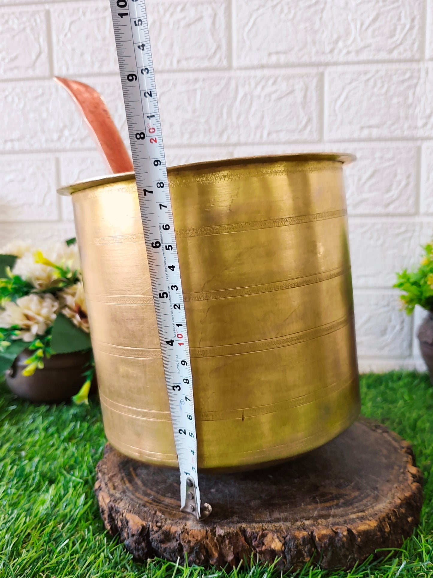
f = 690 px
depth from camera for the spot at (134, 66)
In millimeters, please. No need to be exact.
Approximately 336 millimetres.

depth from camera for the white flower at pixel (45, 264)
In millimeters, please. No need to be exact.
Approximately 595 millimetres.

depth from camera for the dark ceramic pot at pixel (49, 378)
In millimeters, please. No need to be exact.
Approximately 584 millimetres.

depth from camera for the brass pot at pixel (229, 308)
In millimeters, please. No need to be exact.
Approximately 372 millimetres.

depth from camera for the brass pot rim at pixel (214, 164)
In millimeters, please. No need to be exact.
Approximately 360 millimetres.

